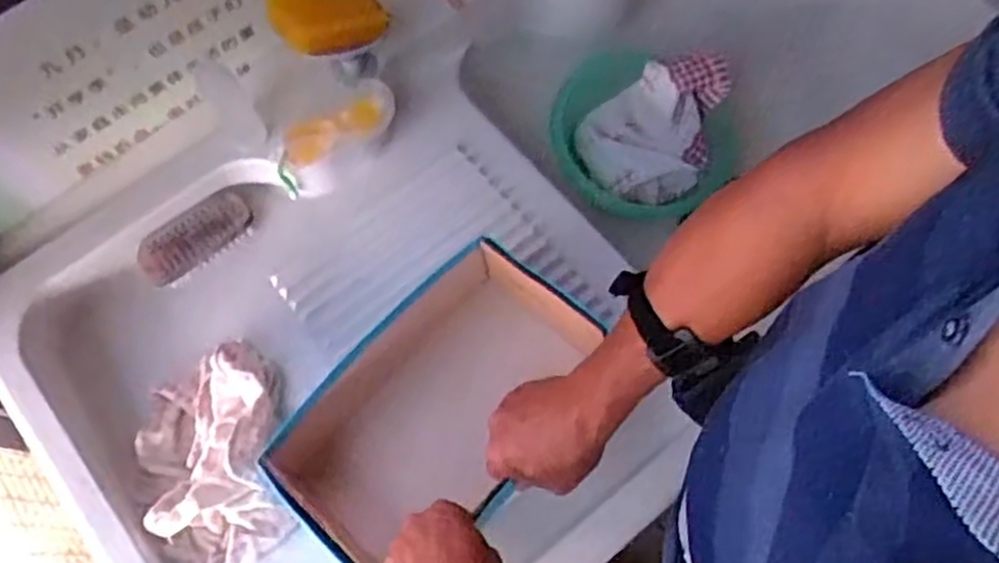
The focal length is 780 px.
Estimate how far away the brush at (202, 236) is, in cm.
82.5
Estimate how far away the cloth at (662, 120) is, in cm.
96.5
